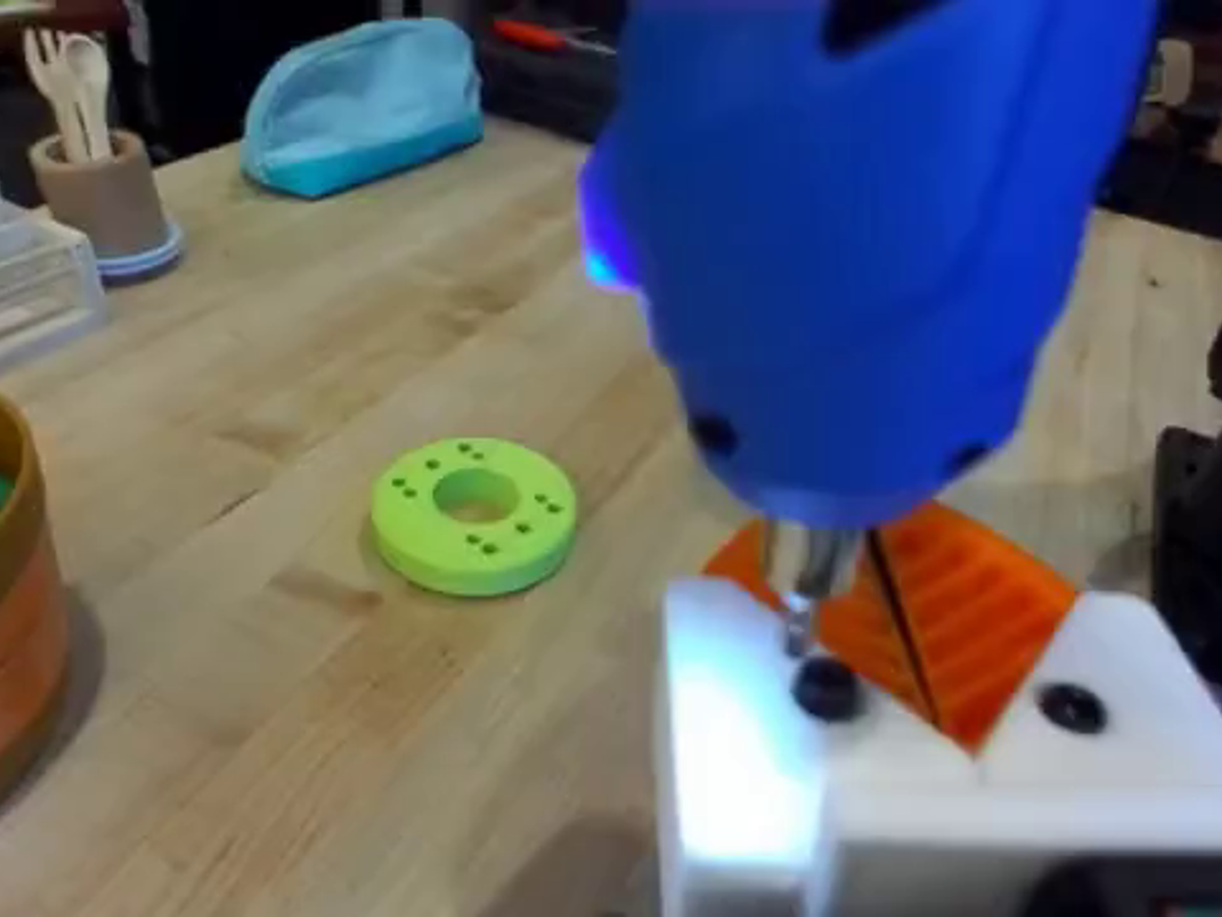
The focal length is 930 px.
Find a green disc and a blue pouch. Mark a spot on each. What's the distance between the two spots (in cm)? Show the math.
Green disc: pixel (469, 497), depth: about 42.0 cm
Blue pouch: pixel (362, 110), depth: about 68.7 cm
Gap in the image plane: about 30.4 cm
Depth gap = 68.7 - 42.0 = 26.7 cm
Straight-line distance = sqrt(gap in the image plane^2 + depth gap^2) = sqrt(30.4^2 + 26.7^2) = 40.5 cm
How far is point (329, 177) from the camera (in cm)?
66.8
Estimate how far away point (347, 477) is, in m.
0.432
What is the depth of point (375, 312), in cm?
55.5
